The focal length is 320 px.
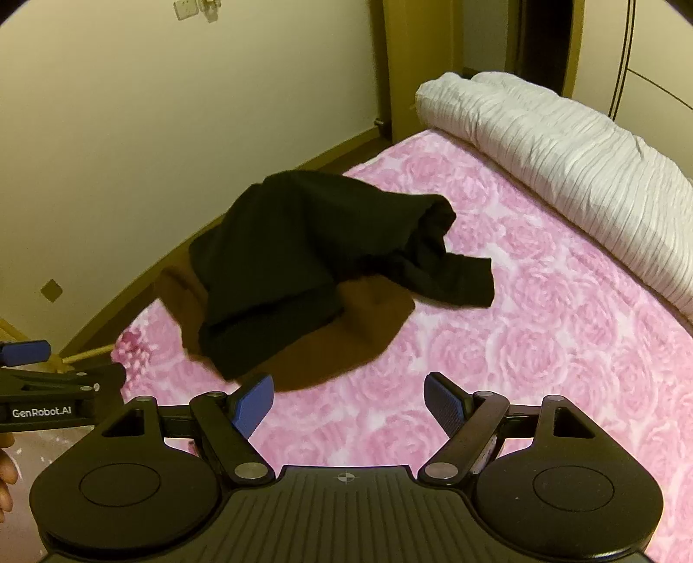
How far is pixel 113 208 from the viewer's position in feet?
3.65

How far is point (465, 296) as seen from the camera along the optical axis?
1.505 feet

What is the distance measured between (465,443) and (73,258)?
5.172 feet

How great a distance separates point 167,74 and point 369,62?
4.197 feet

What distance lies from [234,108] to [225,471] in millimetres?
1599

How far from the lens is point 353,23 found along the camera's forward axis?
1345mm

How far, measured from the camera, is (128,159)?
104.9cm

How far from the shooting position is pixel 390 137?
2054 millimetres

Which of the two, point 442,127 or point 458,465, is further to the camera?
point 442,127

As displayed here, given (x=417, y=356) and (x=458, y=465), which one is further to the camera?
(x=417, y=356)

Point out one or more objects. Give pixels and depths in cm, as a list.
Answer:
- rolled white quilt [563,160]: 50.1 cm
- brown garment [347,334]: 43.2 cm
- black garment [303,243]: 46.8 cm

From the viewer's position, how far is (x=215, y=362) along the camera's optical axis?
40.6cm

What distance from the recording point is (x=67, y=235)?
0.99m

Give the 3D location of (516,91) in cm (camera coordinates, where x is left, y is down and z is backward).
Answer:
(-51.7, -57.9, -65.4)

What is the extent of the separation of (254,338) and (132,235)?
124.1 centimetres

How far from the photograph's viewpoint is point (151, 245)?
1368 millimetres

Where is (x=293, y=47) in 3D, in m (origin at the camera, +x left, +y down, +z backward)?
(0.209, -1.263, -1.246)

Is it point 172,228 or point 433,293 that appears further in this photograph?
point 172,228
